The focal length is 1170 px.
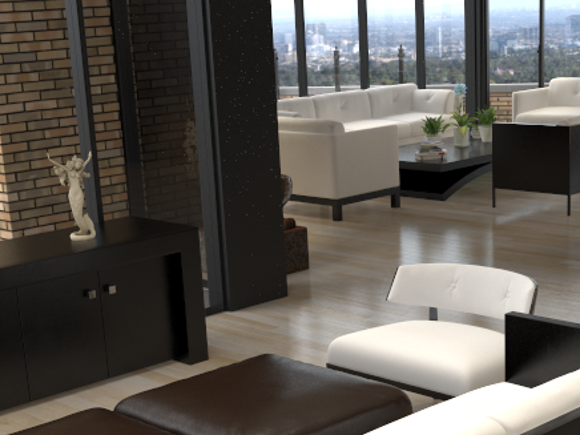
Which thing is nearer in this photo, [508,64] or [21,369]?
[21,369]

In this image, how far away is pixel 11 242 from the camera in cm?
608

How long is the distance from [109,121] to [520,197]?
17.1 feet

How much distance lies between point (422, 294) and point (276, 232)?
231 centimetres

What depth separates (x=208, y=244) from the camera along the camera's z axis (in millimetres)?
7328

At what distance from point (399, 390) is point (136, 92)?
10.2 ft

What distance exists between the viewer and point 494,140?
1036 centimetres

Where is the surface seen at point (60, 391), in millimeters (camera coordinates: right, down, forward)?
(-1152, 874, 5855)

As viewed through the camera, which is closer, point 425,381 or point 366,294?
point 425,381

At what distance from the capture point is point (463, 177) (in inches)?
436

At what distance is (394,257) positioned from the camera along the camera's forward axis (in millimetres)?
8680

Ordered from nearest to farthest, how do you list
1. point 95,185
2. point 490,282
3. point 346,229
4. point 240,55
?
point 490,282 < point 95,185 < point 240,55 < point 346,229

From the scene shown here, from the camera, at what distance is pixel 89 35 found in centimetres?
662

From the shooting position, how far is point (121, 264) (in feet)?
19.5

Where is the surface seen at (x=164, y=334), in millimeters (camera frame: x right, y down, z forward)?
(-673, 628, 6269)

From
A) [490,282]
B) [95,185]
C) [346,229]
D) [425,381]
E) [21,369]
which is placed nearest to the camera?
[425,381]

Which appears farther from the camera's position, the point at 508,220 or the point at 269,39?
the point at 508,220

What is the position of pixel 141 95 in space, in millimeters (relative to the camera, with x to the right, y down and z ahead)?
(-854, -697, 6892)

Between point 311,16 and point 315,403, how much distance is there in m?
9.43

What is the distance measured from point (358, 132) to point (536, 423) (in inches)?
288

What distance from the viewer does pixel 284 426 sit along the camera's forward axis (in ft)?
13.2

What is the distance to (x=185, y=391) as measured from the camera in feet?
14.3

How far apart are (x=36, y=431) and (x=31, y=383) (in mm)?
1754
